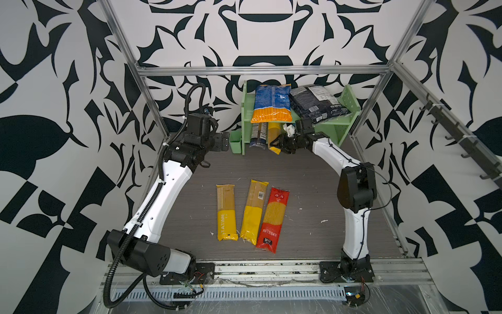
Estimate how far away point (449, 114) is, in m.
0.666
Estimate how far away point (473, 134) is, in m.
0.599
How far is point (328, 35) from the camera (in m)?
0.850
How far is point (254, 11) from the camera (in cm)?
78.7
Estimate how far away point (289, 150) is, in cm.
89.7
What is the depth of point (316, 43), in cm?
87.9
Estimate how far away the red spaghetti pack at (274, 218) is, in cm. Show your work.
Edges: (266, 249), (281, 188)
True size ≈ 28.2 cm
Size in pixels = √((281 − 266)² + (249 − 188)²) = 63 px
Focal length ≈ 200 px
Depth = focal length × true size ÷ size in pixels = 200 × 28.2 ÷ 63 = 89.5 cm
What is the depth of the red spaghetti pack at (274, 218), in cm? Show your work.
Edges: (264, 216), (283, 221)
True size ≈ 8.8 cm
Size in pixels = √((283 − 264)² + (221 − 216)²) = 20 px
Depth = focal length × true size ÷ size in pixels = 200 × 8.8 ÷ 20 = 88.0 cm
